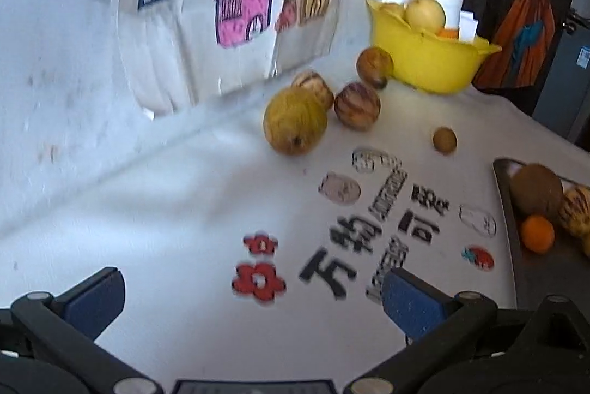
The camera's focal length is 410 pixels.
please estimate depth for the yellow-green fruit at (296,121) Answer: 0.314 m
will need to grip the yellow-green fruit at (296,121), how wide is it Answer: 0.052 m
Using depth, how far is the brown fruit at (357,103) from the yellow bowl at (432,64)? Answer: 0.200 m
